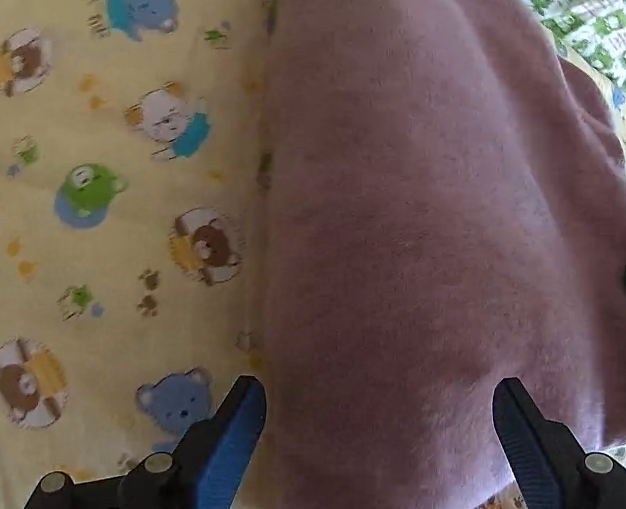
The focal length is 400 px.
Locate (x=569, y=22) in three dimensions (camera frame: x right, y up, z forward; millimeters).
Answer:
(230, 229, 276)

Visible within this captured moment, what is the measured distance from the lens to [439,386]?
10.6 centimetres

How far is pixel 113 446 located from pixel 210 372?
1.73 inches

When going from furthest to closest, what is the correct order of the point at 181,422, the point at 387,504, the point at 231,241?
the point at 231,241 > the point at 181,422 > the point at 387,504

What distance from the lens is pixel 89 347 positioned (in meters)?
0.113

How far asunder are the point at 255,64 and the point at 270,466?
162 millimetres

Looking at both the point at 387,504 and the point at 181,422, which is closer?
the point at 387,504

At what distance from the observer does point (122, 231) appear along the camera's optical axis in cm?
12.7

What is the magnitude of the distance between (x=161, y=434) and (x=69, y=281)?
0.058 m

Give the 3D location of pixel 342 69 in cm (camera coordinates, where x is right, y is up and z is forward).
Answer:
(0.8, 6.4, 12.9)

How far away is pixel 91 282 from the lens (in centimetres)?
11.8

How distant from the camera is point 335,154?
0.124 metres

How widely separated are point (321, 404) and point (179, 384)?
0.049 m

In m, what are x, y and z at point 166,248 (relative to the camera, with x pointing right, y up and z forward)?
(-0.051, 0.003, 0.134)

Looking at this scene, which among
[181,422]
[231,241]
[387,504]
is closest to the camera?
[387,504]

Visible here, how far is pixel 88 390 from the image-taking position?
10.9 cm

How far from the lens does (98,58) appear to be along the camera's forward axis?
130 millimetres

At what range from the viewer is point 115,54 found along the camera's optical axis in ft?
0.439

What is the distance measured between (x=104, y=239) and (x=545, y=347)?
0.513ft

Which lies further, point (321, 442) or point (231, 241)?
point (231, 241)

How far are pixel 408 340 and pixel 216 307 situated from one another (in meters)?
0.067

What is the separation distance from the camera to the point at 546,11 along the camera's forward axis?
0.893 feet
